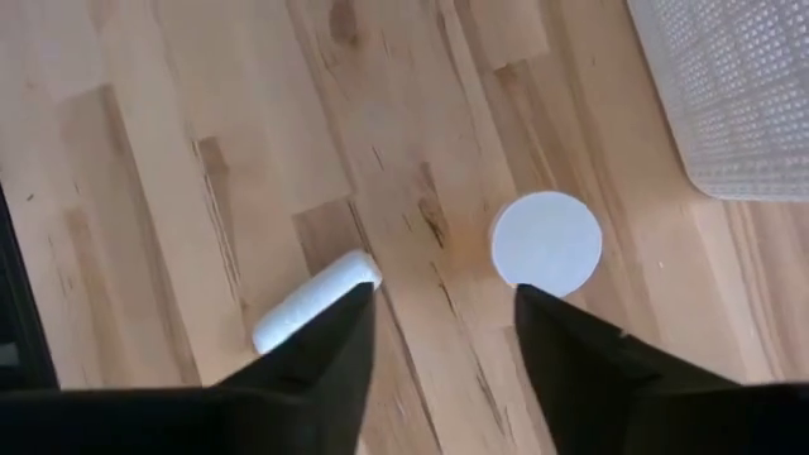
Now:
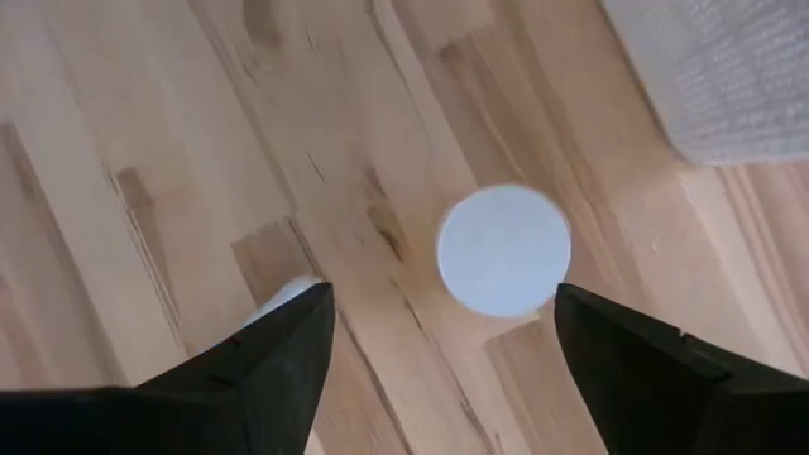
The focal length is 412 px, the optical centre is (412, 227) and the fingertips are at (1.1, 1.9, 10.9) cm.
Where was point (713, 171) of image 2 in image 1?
[721, 203]
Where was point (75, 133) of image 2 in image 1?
[166, 101]
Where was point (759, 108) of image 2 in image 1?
[764, 156]
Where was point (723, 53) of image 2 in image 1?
[741, 109]
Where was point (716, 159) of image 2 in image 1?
[723, 194]
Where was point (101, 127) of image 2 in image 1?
[191, 99]
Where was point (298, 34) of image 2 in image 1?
[376, 38]
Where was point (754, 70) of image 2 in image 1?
[764, 125]
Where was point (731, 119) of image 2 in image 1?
[740, 162]
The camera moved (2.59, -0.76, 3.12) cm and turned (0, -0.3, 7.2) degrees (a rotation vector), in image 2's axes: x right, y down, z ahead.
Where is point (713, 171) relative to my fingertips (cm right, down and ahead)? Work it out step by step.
In image 1: (721, 203)
Lens distortion: small
Without the rotation = (721, 203) rotated by (0, 0.3, -7.2) degrees = (719, 164)
Disparity in y = 164 − 171 = -7 px, too small to triangulate
Estimated depth ≈ 19.5 cm
Right of the camera ≈ 14.5 cm
Down from the camera ≈ -2.7 cm
From the fingertips = (right, down, depth) − fingertips = (14.5, -2.7, 19.5) − (1.1, 1.9, 10.9) = (13.4, -4.6, 8.6) cm
If I closed now, would that point be between the fingertips? no
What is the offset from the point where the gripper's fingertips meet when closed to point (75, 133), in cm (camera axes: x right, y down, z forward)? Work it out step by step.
In image 1: (166, 101)
Lens distortion: small
Without the rotation = (166, 101) rotated by (0, 0.3, -7.2) degrees = (155, 133)
Disparity in x = 155 − 75 = 80 px
Pixels from centre = 155 − 412 = -257 px
Depth = (focal length × move right − pixels from centre × move ahead) ÷ disparity = (412 × 2.59 − (-257) × 3.12) ÷ 80 = (1067.08 − (-801.84)) ÷ 80 = 1868.92 ÷ 80 = 23.4 cm
Right of the camera ≈ -19.5 cm
Down from the camera ≈ -5.4 cm
From the fingertips = (right, down, depth) − fingertips = (-19.5, -5.4, 23.4) − (1.1, 1.9, 10.9) = (-20.6, -7.3, 12.5) cm
If I closed now, would that point be between the fingertips? no
